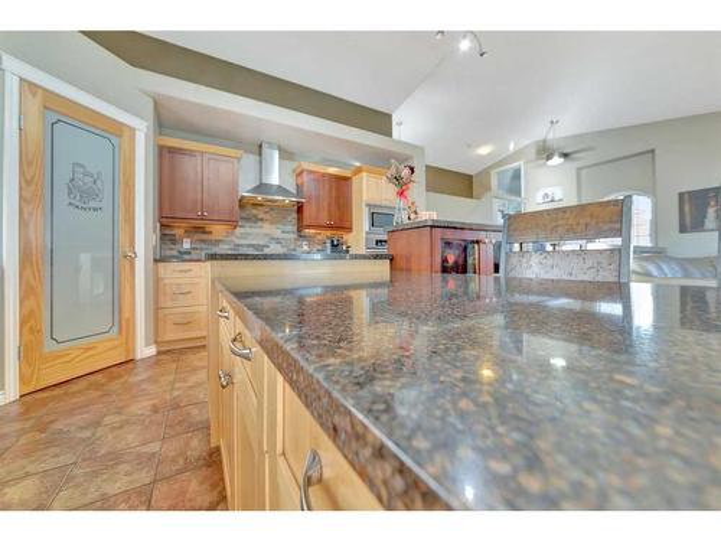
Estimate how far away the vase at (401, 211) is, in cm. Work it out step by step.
Edges: (400, 198), (400, 224)
True span ≈ 19.7 cm
Span in the image = 224 - 198 = 26 px
Focal length ≈ 300 px
Distance = focal length * true span / span in the image = 300 * 19.7 / 26 = 227.3 cm
